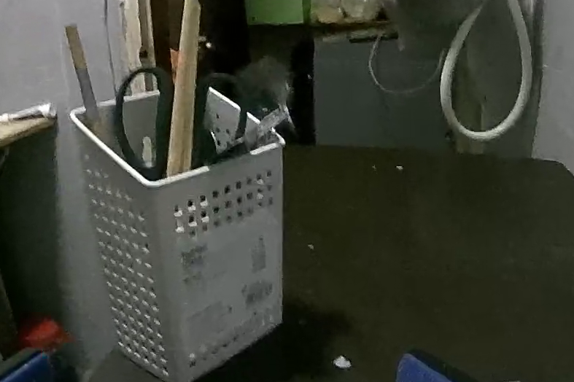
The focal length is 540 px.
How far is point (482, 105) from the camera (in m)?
1.00
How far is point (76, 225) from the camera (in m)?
1.37
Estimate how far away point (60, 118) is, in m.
1.28
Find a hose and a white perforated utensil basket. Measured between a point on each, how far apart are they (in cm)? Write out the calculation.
Hose: at (510, 119), depth: about 91.5 cm
White perforated utensil basket: at (190, 248), depth: about 32.1 cm
Offset in the image plane: about 60.2 cm
Depth offset = 91.5 - 32.1 = 59.4 cm
Distance = sqrt(offset in the image plane^2 + depth offset^2) = sqrt(60.2^2 + 59.4^2) = 84.6 cm
